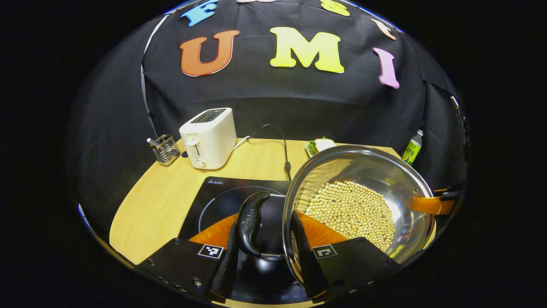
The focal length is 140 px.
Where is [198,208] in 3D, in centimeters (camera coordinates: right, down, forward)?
(-14.7, 12.0, 22.6)

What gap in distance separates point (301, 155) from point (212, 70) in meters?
0.55

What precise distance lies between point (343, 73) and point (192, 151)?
2.271ft

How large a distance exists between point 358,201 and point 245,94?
22.53 inches

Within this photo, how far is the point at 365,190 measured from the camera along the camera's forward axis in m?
0.21

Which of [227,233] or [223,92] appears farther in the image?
[223,92]

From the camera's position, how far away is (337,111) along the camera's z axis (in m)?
0.56

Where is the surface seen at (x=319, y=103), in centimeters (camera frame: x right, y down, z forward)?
(20.7, -26.4, 54.1)

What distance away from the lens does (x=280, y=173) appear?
389mm

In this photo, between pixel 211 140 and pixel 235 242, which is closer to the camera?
pixel 235 242

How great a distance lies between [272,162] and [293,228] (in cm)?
33.1

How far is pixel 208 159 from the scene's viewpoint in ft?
1.18

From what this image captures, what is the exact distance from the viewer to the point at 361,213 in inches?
6.69

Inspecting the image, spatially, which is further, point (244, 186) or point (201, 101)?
point (201, 101)

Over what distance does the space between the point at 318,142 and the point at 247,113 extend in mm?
331

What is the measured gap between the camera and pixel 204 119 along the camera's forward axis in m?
0.36

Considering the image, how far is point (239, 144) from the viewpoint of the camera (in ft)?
1.68

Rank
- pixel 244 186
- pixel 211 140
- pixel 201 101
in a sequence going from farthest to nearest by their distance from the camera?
pixel 201 101 → pixel 211 140 → pixel 244 186

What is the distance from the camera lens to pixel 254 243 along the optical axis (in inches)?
3.77

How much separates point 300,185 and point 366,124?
66.0 centimetres

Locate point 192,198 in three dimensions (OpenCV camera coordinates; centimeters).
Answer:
(-20.6, 12.3, 29.2)

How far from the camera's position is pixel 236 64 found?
0.44m

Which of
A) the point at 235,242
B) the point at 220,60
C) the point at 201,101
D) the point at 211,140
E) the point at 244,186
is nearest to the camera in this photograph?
the point at 235,242
